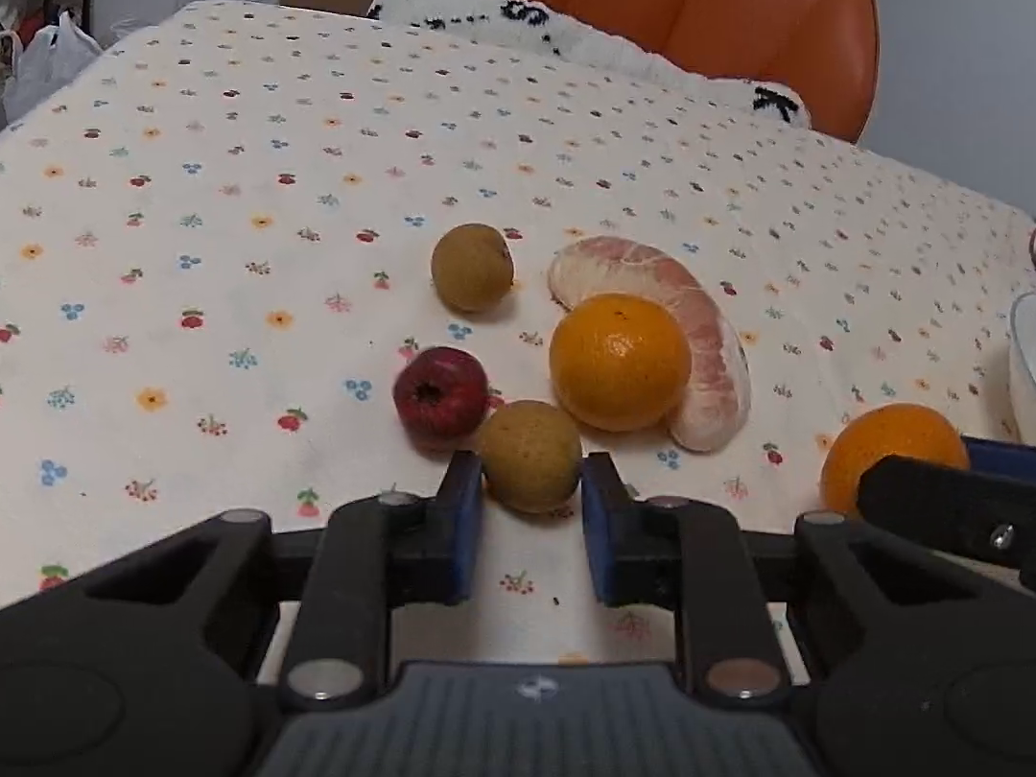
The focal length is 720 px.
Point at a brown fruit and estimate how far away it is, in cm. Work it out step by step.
Position in the image: (471, 259)
Opposite edges: (458, 227), (485, 310)
Span in pixels = √((485 - 458)² + (310 - 227)²) = 87 px
Physical span ≈ 2.7 cm
Distance = focal length · physical span / span in pixels = 720 · 2.7 / 87 = 22.3 cm
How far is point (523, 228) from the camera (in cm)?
27.3
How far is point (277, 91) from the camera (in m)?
0.312
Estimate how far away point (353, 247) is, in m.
0.235
